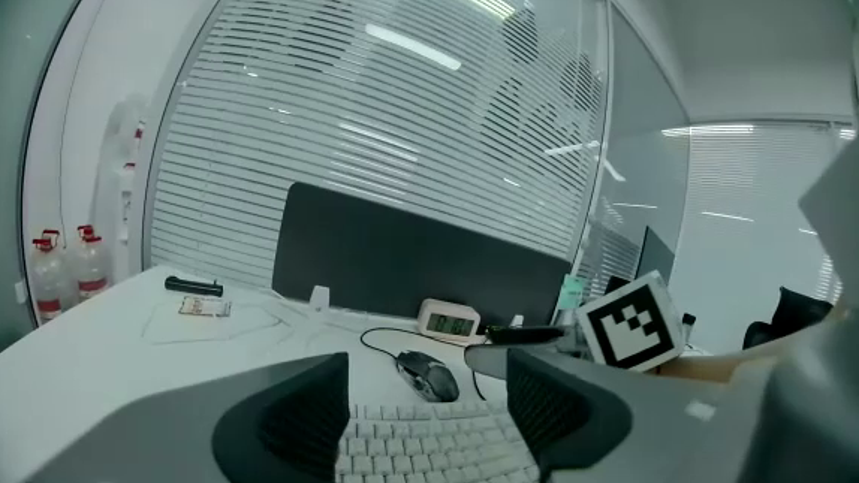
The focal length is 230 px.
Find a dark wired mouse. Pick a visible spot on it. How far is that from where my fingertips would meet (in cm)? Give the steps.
Where the fingertips would meet: pixel (452, 350), depth ≈ 11.0 cm
Dark wired mouse: pixel (430, 377), depth ≈ 30.5 cm
Forward = object depth − fingertip depth = 30.5 − 11.0 = 19.5 cm
Right of the fingertips ≈ -1.7 cm
Down from the fingertips ≈ 14.0 cm
Straight-line distance = √(forward² + right² + down²) = √(19.5² + (-1.7)² + 14.0²) = 24.1 cm
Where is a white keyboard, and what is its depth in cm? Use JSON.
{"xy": [433, 450], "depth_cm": 18.9}
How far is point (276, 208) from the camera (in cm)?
42.3
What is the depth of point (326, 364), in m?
0.073
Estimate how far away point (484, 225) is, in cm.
60.5
